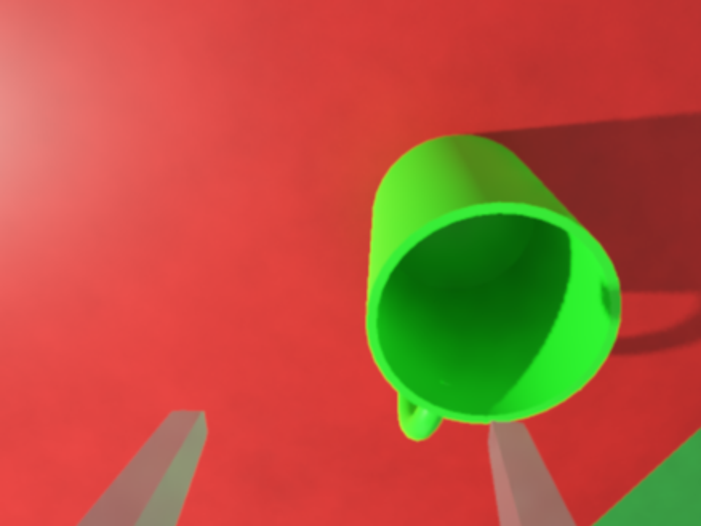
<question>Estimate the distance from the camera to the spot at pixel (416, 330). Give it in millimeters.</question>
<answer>223</answer>
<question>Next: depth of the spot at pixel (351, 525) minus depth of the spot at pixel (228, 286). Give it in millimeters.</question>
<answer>62</answer>
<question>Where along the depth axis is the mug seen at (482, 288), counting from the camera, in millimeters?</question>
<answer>264</answer>
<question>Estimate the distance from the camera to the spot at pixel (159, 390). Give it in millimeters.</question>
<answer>309</answer>
